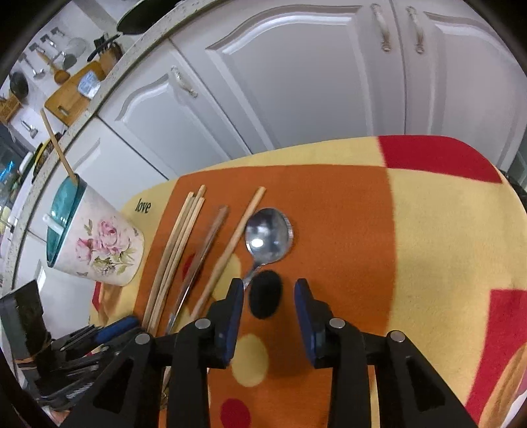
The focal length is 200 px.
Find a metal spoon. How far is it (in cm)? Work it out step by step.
Pixel: (267, 230)
Endpoints: (247, 248), (288, 250)
Size in pixels = √((288 - 247)² + (250 - 248)²) = 41 px
Actual size ≈ 3.0 cm
Depth = focal length × actual size / size in pixels = 200 × 3.0 / 41 = 14.6 cm
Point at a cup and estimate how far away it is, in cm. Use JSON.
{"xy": [94, 243], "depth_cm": 16.6}
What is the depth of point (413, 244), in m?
0.113
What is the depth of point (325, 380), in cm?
10.1
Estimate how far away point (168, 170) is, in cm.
76.0
